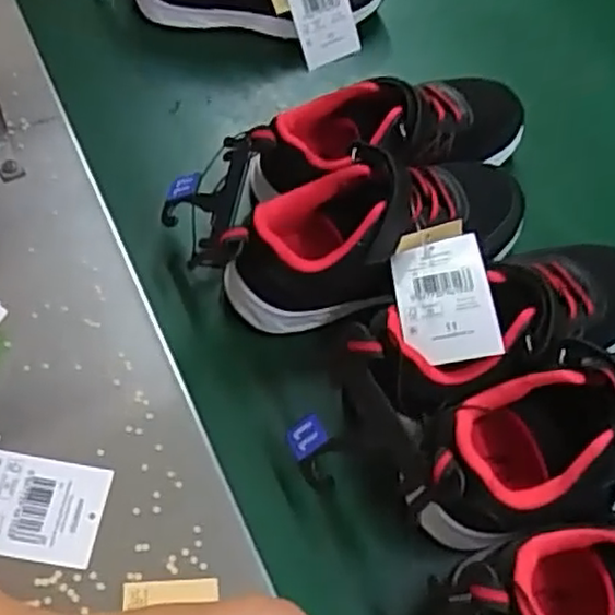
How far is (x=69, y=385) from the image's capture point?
0.412 meters

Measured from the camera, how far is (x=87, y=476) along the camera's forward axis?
388 millimetres

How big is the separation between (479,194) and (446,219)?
80mm

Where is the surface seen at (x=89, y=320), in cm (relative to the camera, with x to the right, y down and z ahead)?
(-12.4, 0.7, 43.0)

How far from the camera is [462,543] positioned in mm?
403

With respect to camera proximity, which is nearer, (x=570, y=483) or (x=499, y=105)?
(x=570, y=483)

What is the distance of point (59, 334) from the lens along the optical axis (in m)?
0.425

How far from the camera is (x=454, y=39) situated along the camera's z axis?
2.116 ft

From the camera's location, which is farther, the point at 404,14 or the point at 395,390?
the point at 404,14

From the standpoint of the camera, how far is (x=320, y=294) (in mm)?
443

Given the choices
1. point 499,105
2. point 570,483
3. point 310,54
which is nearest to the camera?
point 570,483

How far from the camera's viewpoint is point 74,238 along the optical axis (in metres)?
0.454

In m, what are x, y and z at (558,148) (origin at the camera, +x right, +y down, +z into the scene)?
(0.186, -0.118, 0.567)

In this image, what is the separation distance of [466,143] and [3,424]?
1.088ft

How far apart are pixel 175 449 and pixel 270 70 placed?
33.2 centimetres

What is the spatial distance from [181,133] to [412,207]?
0.643 ft

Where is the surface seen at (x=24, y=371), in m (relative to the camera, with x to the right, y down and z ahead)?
(-0.155, 0.035, 0.414)

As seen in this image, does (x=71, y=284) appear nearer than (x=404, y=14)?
Yes

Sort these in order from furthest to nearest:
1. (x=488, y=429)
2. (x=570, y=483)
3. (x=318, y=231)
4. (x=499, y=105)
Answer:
(x=499, y=105), (x=318, y=231), (x=488, y=429), (x=570, y=483)

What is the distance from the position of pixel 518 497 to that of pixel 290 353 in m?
0.153

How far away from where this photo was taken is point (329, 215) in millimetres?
468

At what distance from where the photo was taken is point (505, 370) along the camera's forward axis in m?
0.402

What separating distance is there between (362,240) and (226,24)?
0.264 meters
